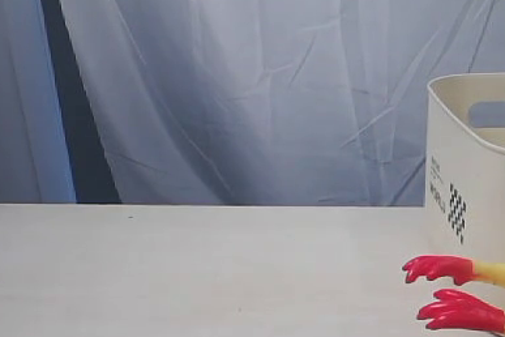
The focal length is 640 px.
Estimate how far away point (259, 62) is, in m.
0.803
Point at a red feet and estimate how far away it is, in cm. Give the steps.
Pixel: (457, 310)
Edge pixels: (461, 329), (464, 292)
Apparent span = √((464 - 461)² + (329 - 292)²) = 37 px
True span ≈ 2.1 cm
Depth = focal length · true span / apparent span = 640 · 2.1 / 37 = 36.3 cm
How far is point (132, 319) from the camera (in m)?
0.507
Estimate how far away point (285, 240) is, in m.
0.623
